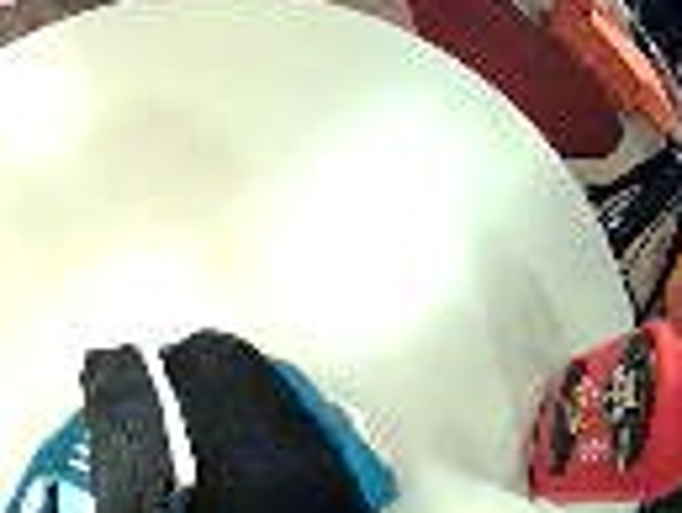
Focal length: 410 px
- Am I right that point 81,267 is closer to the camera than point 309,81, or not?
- yes
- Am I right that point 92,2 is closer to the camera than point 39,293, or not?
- no
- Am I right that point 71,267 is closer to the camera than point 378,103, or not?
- yes
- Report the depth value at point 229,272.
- 294 mm
